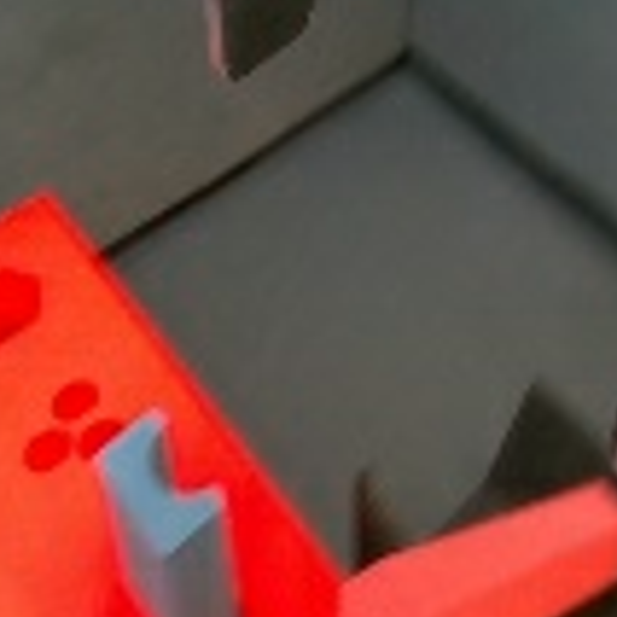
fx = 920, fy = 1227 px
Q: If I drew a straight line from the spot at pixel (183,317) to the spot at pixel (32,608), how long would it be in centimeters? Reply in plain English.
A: The straight-line distance between the spot at pixel (183,317) and the spot at pixel (32,608) is 16.7 cm.
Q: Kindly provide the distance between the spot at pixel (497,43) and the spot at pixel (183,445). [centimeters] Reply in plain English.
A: The vector from the spot at pixel (497,43) to the spot at pixel (183,445) has a length of 28.5 cm.
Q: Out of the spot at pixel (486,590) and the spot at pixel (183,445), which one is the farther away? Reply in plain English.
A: Between the spot at pixel (486,590) and the spot at pixel (183,445), the one lying at greater depth is the spot at pixel (183,445).
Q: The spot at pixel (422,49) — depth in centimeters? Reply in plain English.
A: The scene depth at the spot at pixel (422,49) is 56.3 cm.
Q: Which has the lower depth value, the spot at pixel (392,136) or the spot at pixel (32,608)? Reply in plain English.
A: Between the spot at pixel (392,136) and the spot at pixel (32,608), the one closer to the camera is the spot at pixel (32,608).
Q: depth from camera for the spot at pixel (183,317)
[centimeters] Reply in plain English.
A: The spot at pixel (183,317) has a depth from the camera of 46.0 cm.
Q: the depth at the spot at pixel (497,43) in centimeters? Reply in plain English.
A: The range from the camera to the spot at pixel (497,43) is 53.2 cm.
